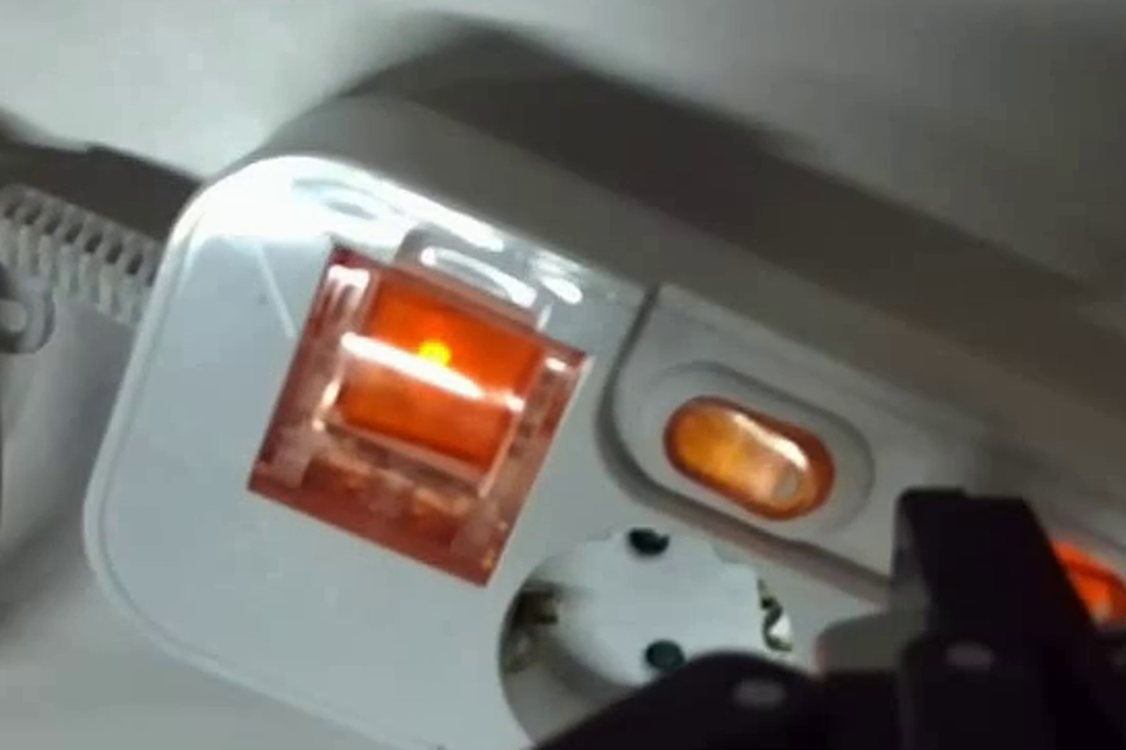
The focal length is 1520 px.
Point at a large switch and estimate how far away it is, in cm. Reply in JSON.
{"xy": [422, 410], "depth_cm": 18.7}
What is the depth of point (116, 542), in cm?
19.4
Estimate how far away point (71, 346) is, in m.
0.23
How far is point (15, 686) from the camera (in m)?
0.25
